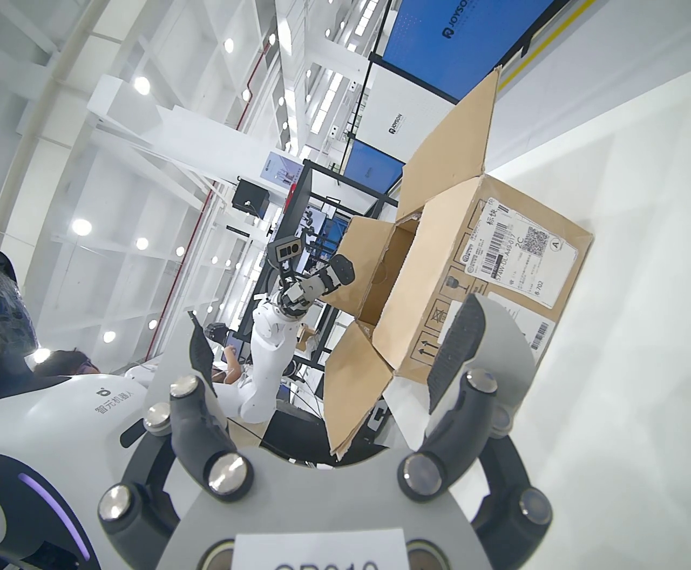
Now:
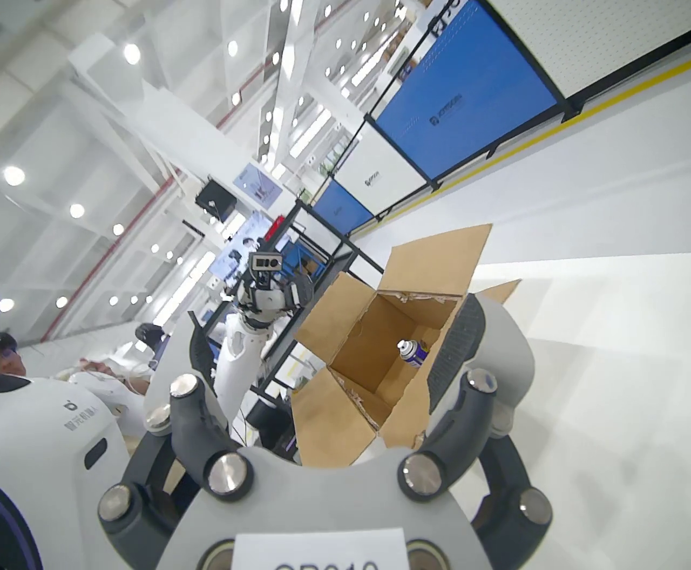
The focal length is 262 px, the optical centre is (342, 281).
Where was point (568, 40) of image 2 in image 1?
out of view
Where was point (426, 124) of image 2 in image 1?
[440, 40]
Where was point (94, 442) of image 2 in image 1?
[130, 422]
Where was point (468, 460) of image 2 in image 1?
on the gripper
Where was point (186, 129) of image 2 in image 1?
[207, 139]
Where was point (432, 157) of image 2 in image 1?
[457, 77]
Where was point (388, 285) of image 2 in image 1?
[404, 211]
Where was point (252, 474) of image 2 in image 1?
on the gripper
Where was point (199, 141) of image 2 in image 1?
[221, 146]
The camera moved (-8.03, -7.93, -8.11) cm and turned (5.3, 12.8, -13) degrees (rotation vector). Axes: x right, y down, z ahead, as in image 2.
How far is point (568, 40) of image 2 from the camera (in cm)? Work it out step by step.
In image 1: out of view, so can't triangulate
Depth by eye ≈ 144.2 cm
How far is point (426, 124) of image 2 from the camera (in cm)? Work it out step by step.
In image 1: (440, 40)
Lens distortion: too large to triangulate
Depth by eye ≈ 252.4 cm
